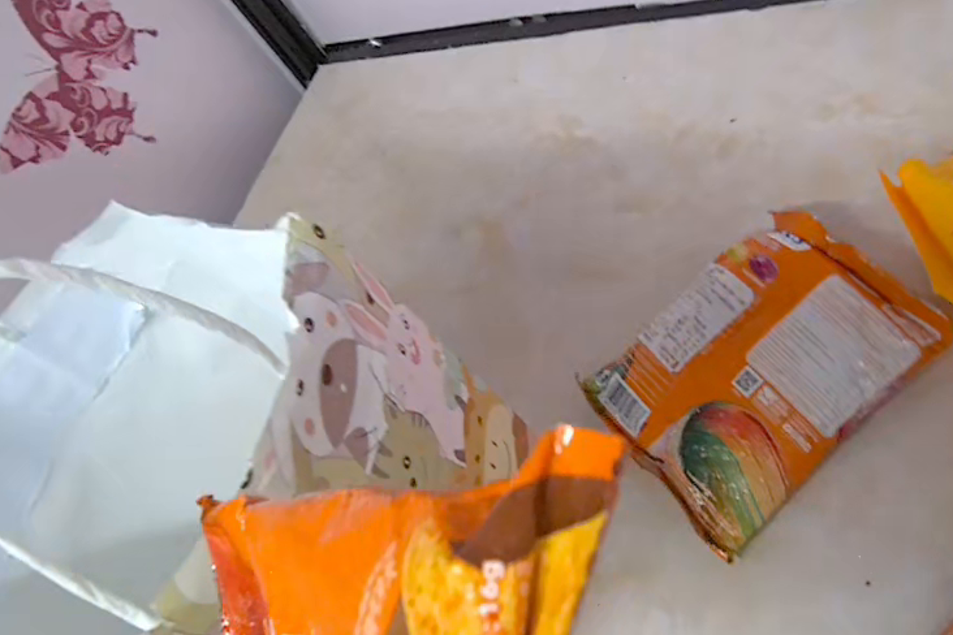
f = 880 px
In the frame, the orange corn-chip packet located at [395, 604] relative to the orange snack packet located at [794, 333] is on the left.
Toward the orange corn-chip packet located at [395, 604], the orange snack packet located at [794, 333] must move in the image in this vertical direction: down.
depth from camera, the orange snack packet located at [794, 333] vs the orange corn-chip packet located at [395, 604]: farther
